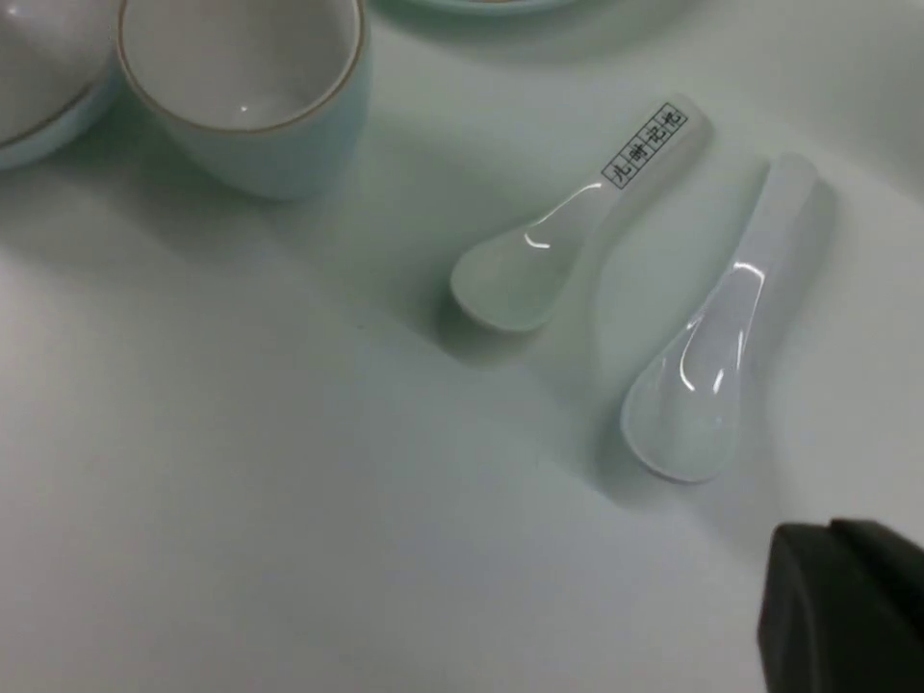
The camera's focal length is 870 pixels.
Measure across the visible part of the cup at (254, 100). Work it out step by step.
True size ≈ 6.7 cm
Opposite edges: (143, 100), (368, 100)
Apparent size = 368 - 143 = 225 px
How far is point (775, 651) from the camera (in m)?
0.101
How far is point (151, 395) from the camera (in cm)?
30.6
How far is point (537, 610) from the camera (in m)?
0.294
